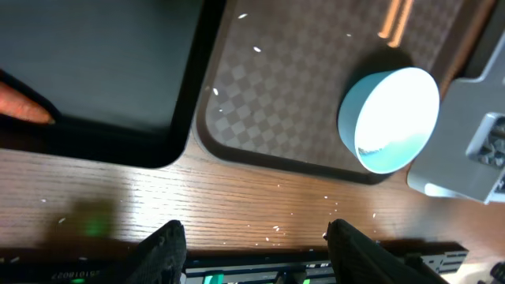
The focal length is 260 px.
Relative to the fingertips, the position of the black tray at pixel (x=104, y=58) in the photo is higher.
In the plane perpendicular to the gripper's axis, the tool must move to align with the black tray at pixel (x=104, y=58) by 12 centimeters to the left and 4 centimeters up.
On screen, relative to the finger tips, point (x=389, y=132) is higher.
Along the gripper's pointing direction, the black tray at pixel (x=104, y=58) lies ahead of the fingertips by 14 centimeters.
